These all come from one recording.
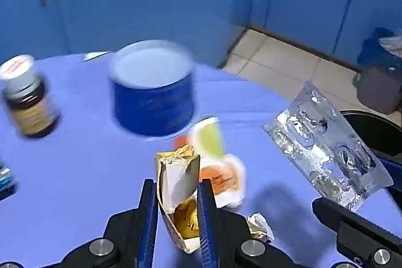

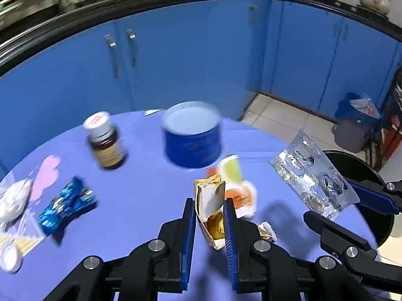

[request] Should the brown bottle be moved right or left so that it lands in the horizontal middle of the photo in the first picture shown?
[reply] right
